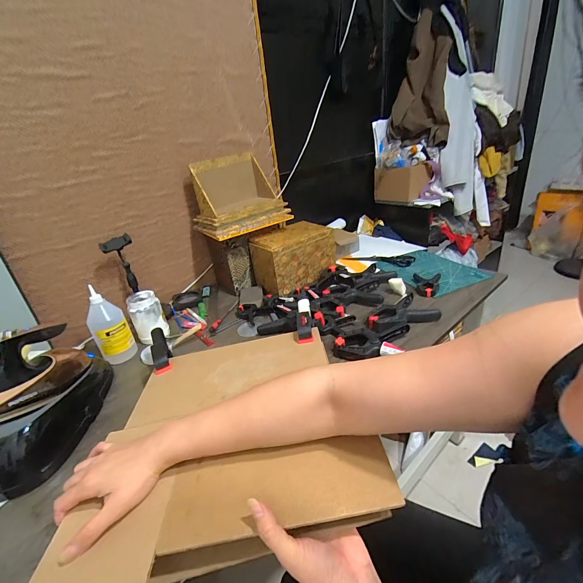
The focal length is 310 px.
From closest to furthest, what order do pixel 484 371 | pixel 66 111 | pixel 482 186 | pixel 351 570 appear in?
pixel 484 371 → pixel 351 570 → pixel 66 111 → pixel 482 186

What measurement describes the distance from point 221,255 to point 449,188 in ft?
3.752

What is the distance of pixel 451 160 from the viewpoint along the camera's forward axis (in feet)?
4.799

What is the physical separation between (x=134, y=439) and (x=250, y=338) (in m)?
0.393

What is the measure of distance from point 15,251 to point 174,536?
2.594 ft

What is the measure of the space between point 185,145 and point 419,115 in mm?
1073

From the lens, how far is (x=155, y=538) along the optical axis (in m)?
0.334

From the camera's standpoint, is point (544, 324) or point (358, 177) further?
point (358, 177)

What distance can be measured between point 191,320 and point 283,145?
0.749 metres

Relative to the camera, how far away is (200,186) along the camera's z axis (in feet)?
2.953

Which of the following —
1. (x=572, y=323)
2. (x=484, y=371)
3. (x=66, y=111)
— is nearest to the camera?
(x=572, y=323)

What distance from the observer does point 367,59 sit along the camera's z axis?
1346mm

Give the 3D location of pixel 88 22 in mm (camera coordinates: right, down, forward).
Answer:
(-441, -584, 675)

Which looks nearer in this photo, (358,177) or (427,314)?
(427,314)

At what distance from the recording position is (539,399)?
0.227 metres

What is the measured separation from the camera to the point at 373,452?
0.369 meters

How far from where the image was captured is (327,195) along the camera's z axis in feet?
5.304

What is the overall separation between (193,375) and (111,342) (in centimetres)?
28.9

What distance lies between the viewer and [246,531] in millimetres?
321

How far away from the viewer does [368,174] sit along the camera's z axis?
1.619 meters

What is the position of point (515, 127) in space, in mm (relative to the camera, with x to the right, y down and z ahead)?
(1080, -788, 1494)

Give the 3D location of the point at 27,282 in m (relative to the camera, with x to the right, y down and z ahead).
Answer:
(-0.676, -0.022, 0.795)

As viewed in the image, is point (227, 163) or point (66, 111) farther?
point (227, 163)
